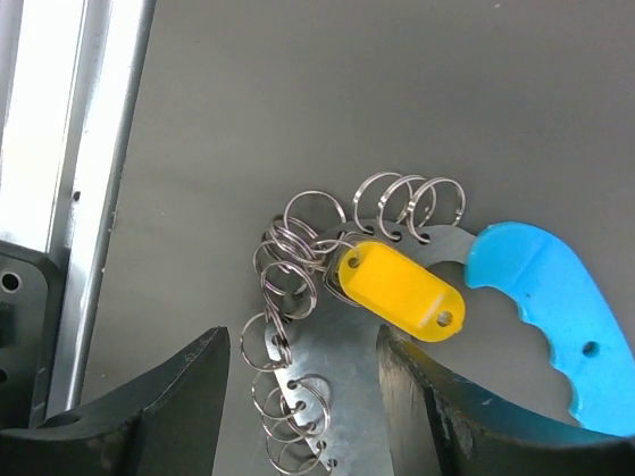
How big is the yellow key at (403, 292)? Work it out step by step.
Actual size ~ 5.0 cm
Endpoints: (343, 256), (462, 327)
Apparent size = sqrt((462 - 343)**2 + (327 - 256)**2) = 139 px
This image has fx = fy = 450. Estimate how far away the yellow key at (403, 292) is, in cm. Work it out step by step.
Distance from the camera = focal length * actual size / apparent size = 450 * 5.0 / 139 = 16.2 cm
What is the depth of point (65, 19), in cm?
14.9
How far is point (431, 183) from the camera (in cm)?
15.3
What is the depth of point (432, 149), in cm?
15.3
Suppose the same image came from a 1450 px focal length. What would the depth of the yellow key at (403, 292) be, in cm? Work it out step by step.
Distance from the camera = focal length * actual size / apparent size = 1450 * 5.0 / 139 = 52.2 cm
